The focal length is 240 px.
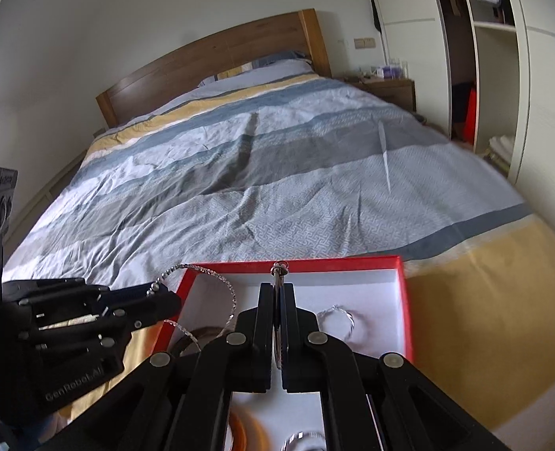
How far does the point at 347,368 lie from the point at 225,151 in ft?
1.796

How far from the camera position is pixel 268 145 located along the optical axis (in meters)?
0.501

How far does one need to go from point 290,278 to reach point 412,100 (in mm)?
1670

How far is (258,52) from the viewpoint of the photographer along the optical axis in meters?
1.397

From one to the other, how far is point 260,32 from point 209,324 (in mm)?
1801

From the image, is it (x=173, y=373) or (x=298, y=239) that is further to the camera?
(x=298, y=239)

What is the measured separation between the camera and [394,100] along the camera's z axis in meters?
1.323

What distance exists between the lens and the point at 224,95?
4.098ft

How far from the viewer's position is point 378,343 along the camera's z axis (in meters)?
0.166

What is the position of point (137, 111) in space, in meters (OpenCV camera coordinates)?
(-1.132, -0.927, 1.593)

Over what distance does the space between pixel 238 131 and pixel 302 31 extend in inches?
51.63

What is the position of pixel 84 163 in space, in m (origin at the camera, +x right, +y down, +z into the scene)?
(-1.324, -0.432, 1.250)

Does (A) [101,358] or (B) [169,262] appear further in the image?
(B) [169,262]

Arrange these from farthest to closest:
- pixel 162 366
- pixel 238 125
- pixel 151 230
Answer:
pixel 238 125 > pixel 151 230 > pixel 162 366

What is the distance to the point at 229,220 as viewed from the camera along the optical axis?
0.328m

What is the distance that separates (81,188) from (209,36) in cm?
131.4

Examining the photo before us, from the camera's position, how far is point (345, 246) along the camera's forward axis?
23.9 cm

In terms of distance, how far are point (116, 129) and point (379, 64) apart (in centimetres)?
206.3

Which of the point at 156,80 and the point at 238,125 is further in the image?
the point at 156,80

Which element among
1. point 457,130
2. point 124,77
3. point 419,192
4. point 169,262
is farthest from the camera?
point 124,77

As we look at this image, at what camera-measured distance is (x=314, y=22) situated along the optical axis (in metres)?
1.240

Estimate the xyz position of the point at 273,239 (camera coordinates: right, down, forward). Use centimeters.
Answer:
(-0.4, 1.7, 28.4)

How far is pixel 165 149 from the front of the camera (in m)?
0.792
